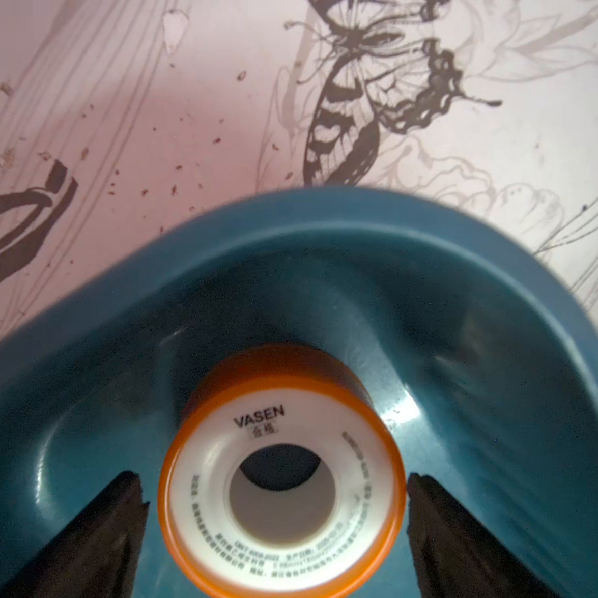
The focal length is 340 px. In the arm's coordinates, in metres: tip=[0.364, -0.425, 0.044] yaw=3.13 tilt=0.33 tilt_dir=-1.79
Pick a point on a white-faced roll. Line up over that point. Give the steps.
White-faced roll: pixel (288, 478)
Where the gripper would land: (274, 450)
Gap right in the picture ≈ 0.005 m
Gap up in the picture ≈ -0.010 m
Picture right, in the arm's axes = (cos(yaw), sin(yaw)) = (cos(3.13), sin(3.13)) = (-1.000, 0.012)
Picture up, in the arm's axes = (-sin(yaw), cos(yaw)) = (-0.012, -1.000)
Move = gap right × picture right + gap up × picture up = 0.005 × (-1.000, 0.012) + (-0.010) × (-0.012, -1.000) = (-0.005, 0.010) m
Goal = tip + move = (0.364, -0.425) + (-0.005, 0.010) = (0.359, -0.415) m
Length of the move = √((-0.005)² + 0.010²) = 0.011 m
Already lined up (within 0.02 m)? 0.011 < 0.02, so yes
